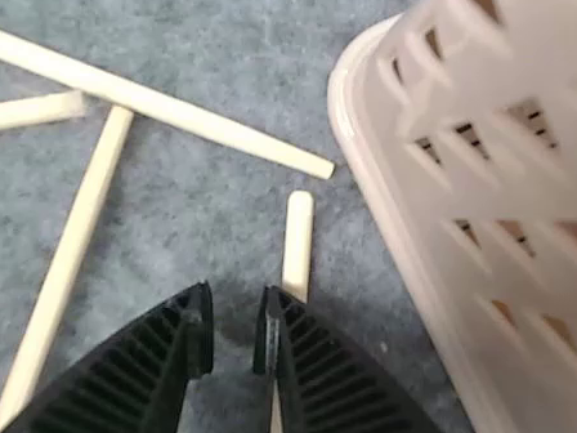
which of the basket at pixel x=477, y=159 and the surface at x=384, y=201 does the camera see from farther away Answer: The surface at x=384, y=201.
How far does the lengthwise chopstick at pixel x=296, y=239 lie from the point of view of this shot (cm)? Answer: 13 cm.
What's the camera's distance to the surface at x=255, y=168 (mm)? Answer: 132 mm.
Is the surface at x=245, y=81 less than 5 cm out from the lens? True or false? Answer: False.
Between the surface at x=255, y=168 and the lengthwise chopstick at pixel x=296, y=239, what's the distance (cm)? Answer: 2 cm.
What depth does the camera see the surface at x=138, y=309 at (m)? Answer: 0.13 m.
